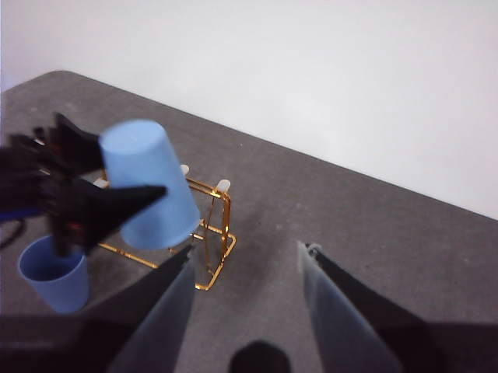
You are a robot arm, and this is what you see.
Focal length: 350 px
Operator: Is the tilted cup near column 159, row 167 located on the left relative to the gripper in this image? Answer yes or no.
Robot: yes
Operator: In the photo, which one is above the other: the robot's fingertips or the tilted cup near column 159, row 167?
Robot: the tilted cup near column 159, row 167
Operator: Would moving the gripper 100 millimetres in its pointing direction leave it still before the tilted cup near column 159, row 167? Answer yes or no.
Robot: yes
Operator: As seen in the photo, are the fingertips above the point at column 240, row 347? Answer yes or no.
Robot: yes
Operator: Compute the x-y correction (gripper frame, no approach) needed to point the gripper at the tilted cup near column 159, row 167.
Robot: 90 millimetres to the left, 32 millimetres down
